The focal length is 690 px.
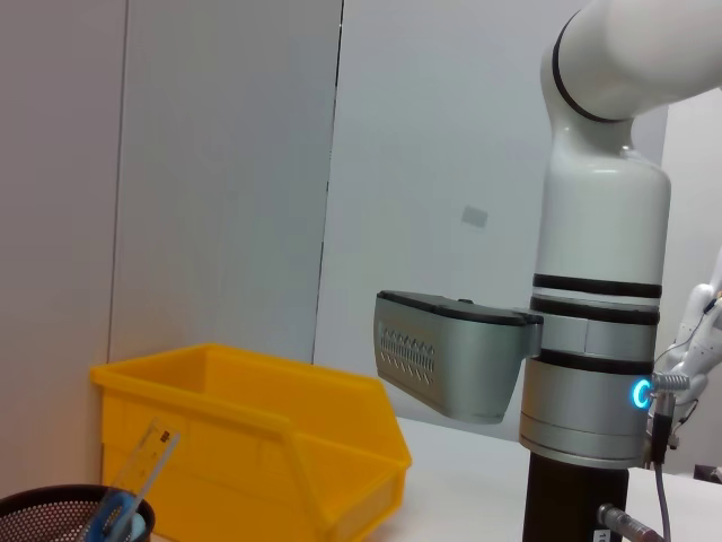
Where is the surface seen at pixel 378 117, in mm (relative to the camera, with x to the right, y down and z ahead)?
(31, -196, 863)

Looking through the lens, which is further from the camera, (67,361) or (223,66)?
(223,66)

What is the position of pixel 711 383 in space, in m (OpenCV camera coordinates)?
(1.169, 0.357, 2.270)

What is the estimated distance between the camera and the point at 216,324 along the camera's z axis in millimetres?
681

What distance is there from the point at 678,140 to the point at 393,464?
1998 mm

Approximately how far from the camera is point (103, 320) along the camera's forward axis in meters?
0.53

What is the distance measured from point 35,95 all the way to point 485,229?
535 mm

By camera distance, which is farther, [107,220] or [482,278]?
[482,278]

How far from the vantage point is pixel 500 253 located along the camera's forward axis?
0.83 m

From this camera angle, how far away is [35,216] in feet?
1.51

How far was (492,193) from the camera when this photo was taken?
0.83m

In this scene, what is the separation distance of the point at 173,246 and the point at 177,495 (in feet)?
0.69

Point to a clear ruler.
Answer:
[153, 453]

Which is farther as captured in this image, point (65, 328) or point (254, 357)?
point (254, 357)

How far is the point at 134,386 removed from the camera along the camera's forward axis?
1.657 ft

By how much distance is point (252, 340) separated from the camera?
751 millimetres

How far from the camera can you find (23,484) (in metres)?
0.48

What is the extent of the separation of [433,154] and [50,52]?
1.610 ft
